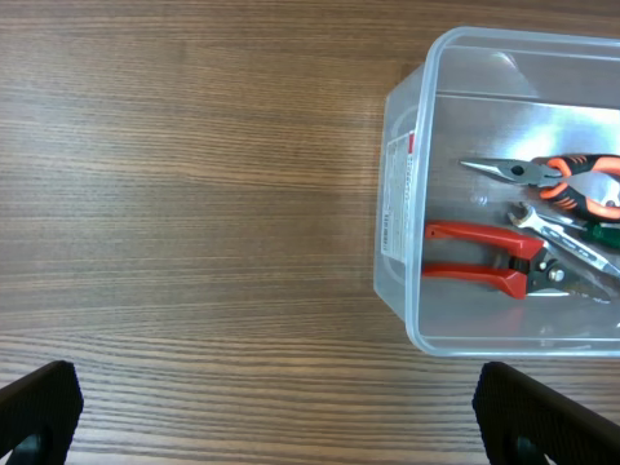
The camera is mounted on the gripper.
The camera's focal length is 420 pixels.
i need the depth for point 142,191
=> 302 millimeters.
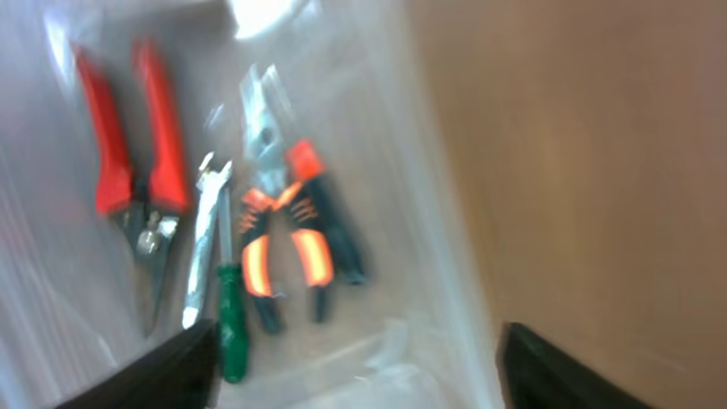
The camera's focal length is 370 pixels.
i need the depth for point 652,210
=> 295 millimeters.
